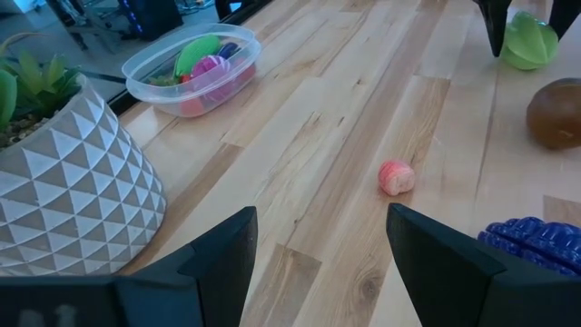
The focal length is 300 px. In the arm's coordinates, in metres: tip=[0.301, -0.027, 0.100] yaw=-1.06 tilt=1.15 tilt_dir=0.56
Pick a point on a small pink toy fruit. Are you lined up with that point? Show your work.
Small pink toy fruit: at (396, 176)
Spot straight below the gripper: (331, 321)
Gap right in the picture ≈ 0.061 m
Gap up in the picture ≈ 0.094 m
Picture right, in the arm's axes = (cos(yaw), sin(yaw)) = (cos(-1.06), sin(-1.06)) = (0.489, -0.872)
Picture up, in the arm's axes = (-sin(yaw), cos(yaw)) = (0.872, 0.489)
Move = gap right × picture right + gap up × picture up = 0.061 × (0.489, -0.872) + 0.094 × (0.872, 0.489) = (0.112, -0.007) m
New position = tip + move = (0.301, -0.027) + (0.112, -0.007) = (0.413, -0.034) m
Length of the move = √(0.112² + (-0.007)²) = 0.112 m
Lined up (within 0.02 m)? 0.112 ≥ 0.02, so no
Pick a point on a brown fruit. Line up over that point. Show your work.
Brown fruit: at (554, 110)
Spot straight below the gripper: (331, 321)
Gap right in the picture ≈ 0.186 m
Gap up in the picture ≈ 0.126 m
Picture right, in the arm's axes = (cos(yaw), sin(yaw)) = (cos(-1.06), sin(-1.06)) = (0.489, -0.872)
Picture up, in the arm's axes = (-sin(yaw), cos(yaw)) = (0.872, 0.489)
Move = gap right × picture right + gap up × picture up = 0.186 × (0.489, -0.872) + 0.126 × (0.872, 0.489) = (0.201, -0.101) m
New position = tip + move = (0.301, -0.027) + (0.201, -0.101) = (0.502, -0.128) m
Length of the move = √(0.201² + (-0.101)²) = 0.225 m
Already lined up (within 0.02 m)? 0.225 ≥ 0.02, so no
